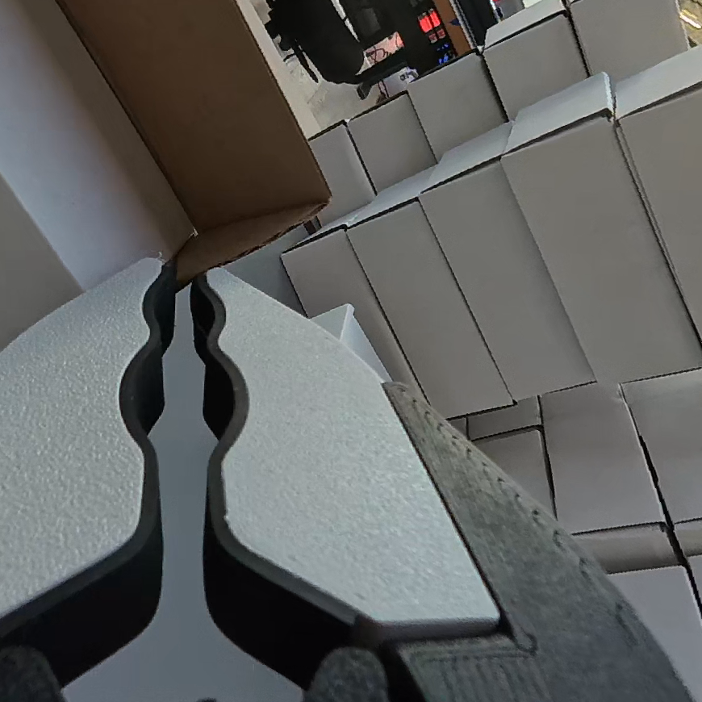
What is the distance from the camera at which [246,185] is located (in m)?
0.153

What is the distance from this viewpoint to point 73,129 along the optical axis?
13.3cm

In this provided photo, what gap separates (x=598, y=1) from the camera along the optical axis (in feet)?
1.497

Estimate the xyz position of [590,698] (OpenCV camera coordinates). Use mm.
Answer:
(19, 30, 67)

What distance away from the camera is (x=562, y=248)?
0.401 metres

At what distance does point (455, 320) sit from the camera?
17.97 inches

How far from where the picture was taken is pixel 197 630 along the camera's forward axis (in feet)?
0.907

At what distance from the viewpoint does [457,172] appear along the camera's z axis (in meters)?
0.419

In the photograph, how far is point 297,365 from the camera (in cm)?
9.9

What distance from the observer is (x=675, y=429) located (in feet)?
1.521
